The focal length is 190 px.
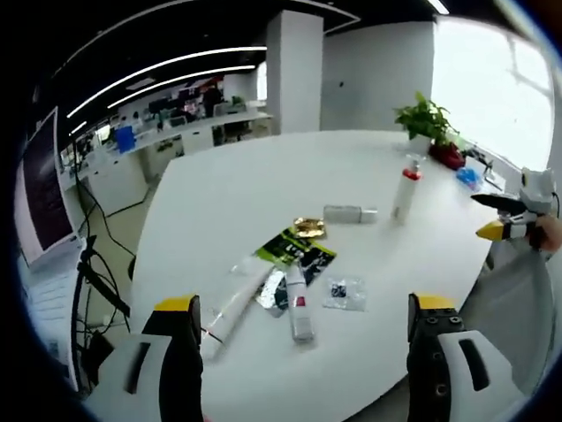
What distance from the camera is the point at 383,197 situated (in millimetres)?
472

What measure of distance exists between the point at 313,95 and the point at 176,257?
2.947 metres

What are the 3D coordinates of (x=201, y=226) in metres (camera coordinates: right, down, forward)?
(-0.187, 0.034, 0.413)

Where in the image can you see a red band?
(298, 303)

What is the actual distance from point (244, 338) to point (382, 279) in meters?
0.237

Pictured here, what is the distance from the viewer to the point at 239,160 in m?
0.763

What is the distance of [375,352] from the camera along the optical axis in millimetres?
170

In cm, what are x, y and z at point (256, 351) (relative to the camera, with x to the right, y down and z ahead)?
(-3.7, 18.2, 19.3)

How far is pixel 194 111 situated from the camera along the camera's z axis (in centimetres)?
371.6

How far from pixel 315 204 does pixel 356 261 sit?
0.191 meters

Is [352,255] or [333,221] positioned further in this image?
[333,221]

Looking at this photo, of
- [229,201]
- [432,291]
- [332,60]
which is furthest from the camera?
[332,60]

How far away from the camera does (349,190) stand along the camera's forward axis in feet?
1.669

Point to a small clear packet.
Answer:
(344,295)

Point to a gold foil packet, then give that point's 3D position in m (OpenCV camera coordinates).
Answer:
[308,227], at (0.058, 0.035, 0.383)

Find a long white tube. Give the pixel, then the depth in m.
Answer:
[230, 305], 0.227 m

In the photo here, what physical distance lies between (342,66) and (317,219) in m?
3.365

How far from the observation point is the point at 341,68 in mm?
2443

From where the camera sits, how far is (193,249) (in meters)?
0.354

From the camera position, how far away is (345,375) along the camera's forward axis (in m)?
0.153

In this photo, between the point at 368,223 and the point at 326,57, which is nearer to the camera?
the point at 368,223
